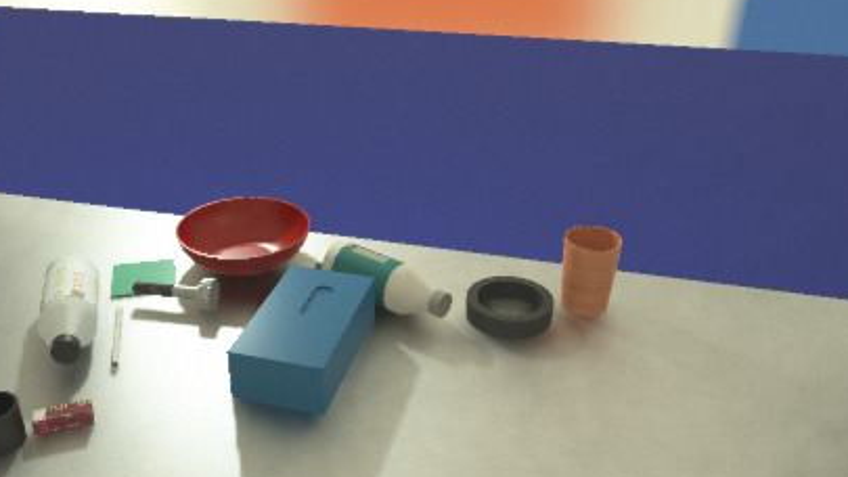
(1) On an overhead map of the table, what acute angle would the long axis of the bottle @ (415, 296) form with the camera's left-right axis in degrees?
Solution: 35
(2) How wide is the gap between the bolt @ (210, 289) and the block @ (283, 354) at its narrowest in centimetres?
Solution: 8.6
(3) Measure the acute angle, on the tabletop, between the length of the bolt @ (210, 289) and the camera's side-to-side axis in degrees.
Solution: 7
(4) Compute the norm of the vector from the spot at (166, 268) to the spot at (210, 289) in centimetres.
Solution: 12.7
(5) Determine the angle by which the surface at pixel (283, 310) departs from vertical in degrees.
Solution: 90
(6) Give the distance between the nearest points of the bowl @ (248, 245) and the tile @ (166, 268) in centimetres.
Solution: 2.6
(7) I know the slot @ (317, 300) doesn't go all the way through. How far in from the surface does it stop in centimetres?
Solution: 0.4
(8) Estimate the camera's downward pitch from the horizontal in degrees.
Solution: 28
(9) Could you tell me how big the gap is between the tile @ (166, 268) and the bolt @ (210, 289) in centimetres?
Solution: 1.2
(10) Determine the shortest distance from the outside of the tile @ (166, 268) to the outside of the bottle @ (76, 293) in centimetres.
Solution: 1.8
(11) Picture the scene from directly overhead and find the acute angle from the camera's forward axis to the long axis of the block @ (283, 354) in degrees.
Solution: 12
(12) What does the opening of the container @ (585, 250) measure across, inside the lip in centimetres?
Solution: 6.1
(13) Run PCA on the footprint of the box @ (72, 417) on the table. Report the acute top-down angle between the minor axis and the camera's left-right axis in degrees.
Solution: 66
